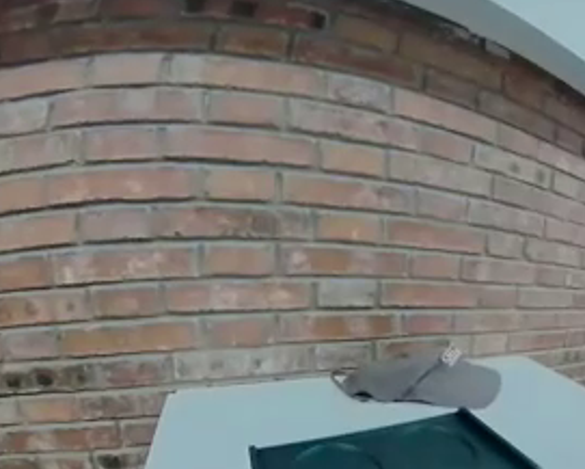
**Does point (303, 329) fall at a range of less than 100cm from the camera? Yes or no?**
yes

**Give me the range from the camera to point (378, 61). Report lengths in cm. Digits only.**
58.3

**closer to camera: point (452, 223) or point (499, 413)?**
point (499, 413)

